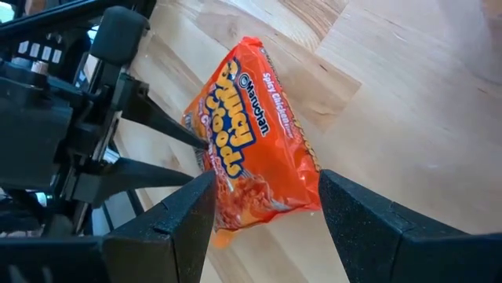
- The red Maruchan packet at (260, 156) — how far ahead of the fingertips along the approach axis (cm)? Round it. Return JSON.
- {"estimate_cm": 7}
